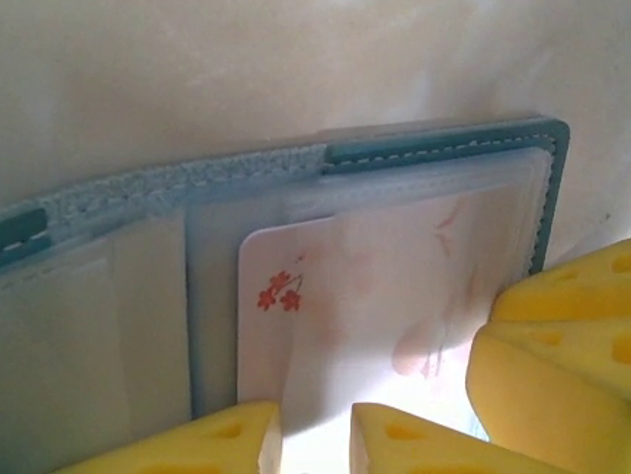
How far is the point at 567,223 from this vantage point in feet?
0.442

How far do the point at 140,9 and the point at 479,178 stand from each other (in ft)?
0.204

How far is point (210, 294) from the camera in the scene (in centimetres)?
7.8

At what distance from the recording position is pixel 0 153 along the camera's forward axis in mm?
63

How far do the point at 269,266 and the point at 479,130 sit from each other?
48 millimetres

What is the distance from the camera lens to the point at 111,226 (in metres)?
0.067

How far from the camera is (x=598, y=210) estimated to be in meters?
0.140

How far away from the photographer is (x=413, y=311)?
0.101m

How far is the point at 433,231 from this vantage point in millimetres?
97

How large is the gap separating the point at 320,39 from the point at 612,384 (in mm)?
60

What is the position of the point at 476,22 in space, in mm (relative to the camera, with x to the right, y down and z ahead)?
(27, -36, 94)

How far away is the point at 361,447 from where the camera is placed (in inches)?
3.04

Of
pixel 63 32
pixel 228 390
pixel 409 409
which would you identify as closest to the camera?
pixel 63 32

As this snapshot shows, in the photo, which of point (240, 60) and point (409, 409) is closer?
point (240, 60)

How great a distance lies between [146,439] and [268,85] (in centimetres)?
5.1

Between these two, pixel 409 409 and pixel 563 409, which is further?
pixel 409 409

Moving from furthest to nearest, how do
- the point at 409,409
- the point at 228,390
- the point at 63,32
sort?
the point at 409,409 > the point at 228,390 > the point at 63,32

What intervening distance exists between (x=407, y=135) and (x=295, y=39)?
0.089ft

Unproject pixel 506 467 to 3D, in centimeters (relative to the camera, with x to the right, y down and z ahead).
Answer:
(2.3, 2.8, 7.0)

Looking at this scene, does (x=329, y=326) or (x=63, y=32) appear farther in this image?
(x=329, y=326)

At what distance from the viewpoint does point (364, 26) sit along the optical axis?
83mm

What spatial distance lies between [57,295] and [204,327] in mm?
21

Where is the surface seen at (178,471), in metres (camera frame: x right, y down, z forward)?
(-0.017, 0.029, 0.072)
